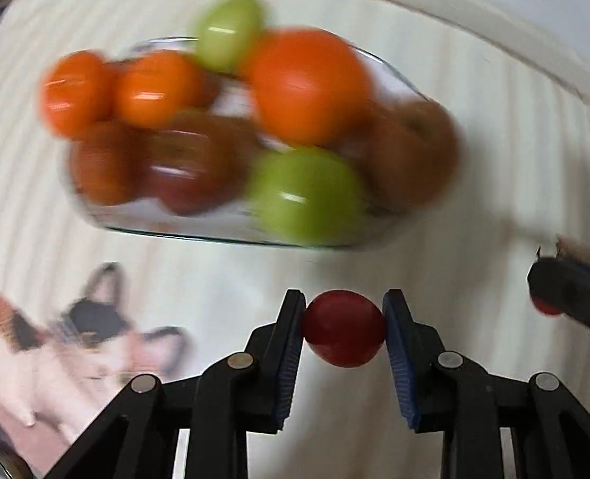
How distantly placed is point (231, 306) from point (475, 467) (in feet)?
0.603

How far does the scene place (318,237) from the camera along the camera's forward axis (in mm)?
171

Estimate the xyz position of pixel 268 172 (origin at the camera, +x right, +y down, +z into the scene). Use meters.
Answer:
(-0.014, -0.034, 0.165)

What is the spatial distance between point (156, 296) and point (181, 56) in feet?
0.538

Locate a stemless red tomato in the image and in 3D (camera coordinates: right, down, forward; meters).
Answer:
[344,331], at (0.017, 0.032, 0.110)

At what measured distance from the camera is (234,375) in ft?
0.264

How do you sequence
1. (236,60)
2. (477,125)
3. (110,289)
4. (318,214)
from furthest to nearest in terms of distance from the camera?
(477,125)
(110,289)
(236,60)
(318,214)

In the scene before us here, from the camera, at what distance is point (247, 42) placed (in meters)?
0.181

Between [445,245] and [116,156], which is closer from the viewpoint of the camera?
[116,156]

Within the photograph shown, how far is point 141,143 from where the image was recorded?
0.181 m

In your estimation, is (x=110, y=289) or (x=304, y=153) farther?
(x=110, y=289)

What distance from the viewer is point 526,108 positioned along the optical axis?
0.254m

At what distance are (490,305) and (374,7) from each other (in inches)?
11.98

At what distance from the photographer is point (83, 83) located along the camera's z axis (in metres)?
0.160

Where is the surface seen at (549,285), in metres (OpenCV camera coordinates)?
(0.101, 0.021, 0.101)

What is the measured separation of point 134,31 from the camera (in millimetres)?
248

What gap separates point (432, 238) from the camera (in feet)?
0.742

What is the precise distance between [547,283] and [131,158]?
8.80 inches
